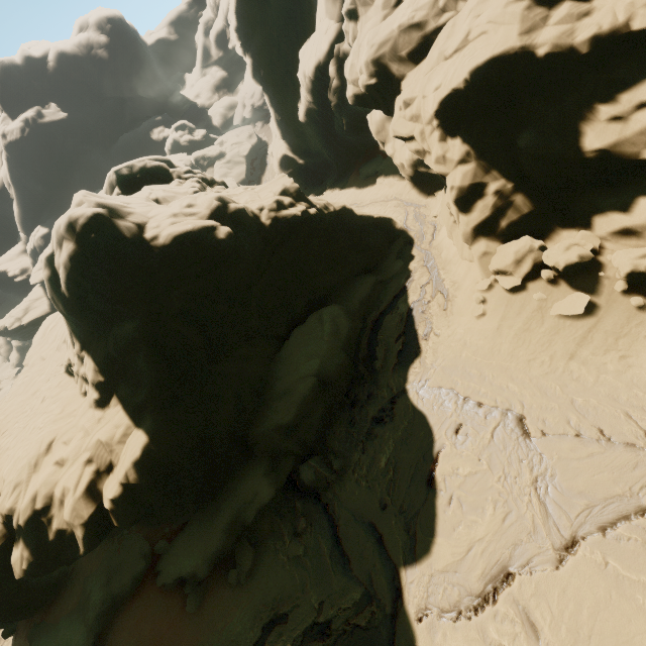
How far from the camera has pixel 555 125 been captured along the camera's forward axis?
1049 centimetres

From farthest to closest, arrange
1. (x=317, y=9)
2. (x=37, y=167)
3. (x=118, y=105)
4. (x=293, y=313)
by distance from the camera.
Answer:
1. (x=118, y=105)
2. (x=37, y=167)
3. (x=317, y=9)
4. (x=293, y=313)

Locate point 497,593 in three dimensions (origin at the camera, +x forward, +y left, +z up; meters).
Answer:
(7.31, -3.94, -6.11)

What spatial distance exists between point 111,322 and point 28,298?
1812 inches

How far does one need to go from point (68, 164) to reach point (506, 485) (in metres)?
88.8

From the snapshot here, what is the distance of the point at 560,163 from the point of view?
10523 millimetres

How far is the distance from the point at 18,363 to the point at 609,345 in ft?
299

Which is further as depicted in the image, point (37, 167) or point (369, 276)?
point (37, 167)

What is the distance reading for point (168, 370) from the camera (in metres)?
11.8

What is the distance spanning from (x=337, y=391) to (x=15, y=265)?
3336 inches

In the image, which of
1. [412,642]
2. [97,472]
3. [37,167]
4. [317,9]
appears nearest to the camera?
[412,642]

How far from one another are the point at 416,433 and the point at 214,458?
7.38 meters

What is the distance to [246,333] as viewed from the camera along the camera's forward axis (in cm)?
1535

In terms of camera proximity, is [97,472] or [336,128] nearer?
[97,472]

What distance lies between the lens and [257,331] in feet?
52.4

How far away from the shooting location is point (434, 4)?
42.3ft

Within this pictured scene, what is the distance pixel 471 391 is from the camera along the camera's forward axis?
35.4 feet

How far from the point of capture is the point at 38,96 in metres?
67.2

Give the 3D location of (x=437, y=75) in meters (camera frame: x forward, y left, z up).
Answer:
(12.19, -4.32, 9.35)

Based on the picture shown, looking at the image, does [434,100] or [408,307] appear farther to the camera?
[408,307]

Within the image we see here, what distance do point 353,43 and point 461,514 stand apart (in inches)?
823

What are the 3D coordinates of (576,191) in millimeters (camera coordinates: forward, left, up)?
(10750, -8449, 4384)

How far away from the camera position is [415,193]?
915 inches
